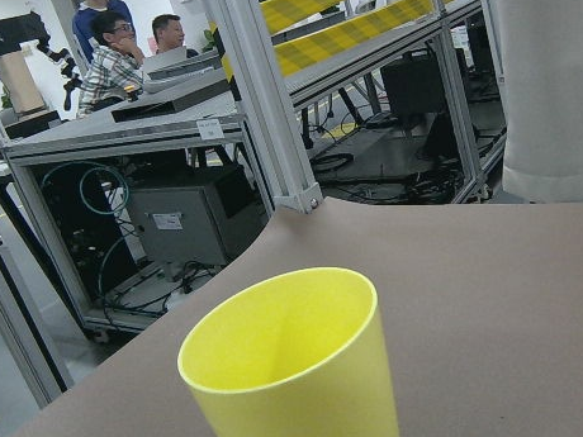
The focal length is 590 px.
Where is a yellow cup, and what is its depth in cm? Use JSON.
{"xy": [247, 365], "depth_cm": 25.4}
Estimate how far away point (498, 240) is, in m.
0.424
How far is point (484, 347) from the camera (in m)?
0.318
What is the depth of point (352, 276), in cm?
24.2
